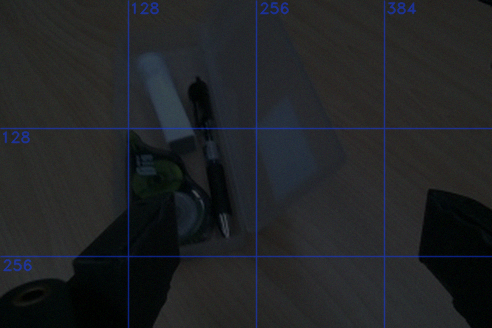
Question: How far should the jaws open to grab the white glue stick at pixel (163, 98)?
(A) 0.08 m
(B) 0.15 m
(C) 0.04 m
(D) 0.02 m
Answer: (D)

